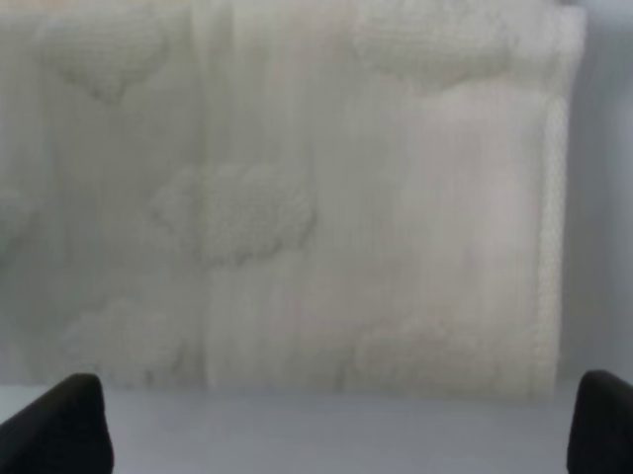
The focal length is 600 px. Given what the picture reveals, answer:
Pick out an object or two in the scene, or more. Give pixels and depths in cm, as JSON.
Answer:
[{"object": "cream towel", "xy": [298, 197], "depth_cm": 18.3}]

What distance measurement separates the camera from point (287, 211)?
184mm

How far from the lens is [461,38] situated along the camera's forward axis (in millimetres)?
168

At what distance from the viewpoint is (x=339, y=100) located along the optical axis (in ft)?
0.576

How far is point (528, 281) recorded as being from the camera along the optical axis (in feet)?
0.589

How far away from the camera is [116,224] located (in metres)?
0.192

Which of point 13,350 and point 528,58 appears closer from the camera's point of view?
point 528,58

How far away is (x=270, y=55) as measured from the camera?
0.176 meters

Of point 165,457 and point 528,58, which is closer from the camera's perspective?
point 528,58

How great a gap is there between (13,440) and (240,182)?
0.111m

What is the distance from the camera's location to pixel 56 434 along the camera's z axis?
93 millimetres

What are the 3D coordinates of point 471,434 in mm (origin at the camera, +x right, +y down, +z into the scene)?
(48, 62, 192)

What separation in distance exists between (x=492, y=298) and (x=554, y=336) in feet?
0.071

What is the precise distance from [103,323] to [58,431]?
10.9cm

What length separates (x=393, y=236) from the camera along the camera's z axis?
18.1 cm

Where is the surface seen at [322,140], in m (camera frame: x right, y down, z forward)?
(0.001, -0.029, 0.178)

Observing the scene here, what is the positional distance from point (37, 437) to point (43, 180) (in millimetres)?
123
